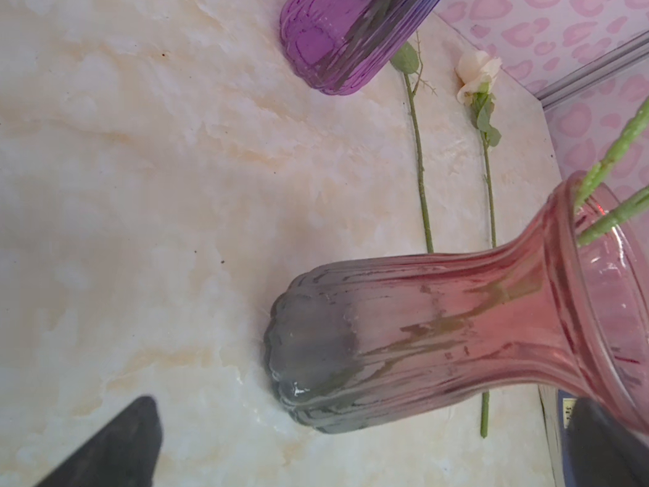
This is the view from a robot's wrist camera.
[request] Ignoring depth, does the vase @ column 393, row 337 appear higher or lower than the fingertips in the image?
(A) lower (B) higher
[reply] B
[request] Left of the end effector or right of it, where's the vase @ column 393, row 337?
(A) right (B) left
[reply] A
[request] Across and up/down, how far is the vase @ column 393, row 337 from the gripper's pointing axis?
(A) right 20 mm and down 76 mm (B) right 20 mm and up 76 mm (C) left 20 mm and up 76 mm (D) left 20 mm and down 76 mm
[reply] A
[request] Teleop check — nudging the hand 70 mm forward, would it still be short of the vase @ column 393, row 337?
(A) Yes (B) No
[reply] A
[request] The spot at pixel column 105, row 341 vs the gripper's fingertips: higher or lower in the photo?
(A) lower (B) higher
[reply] B
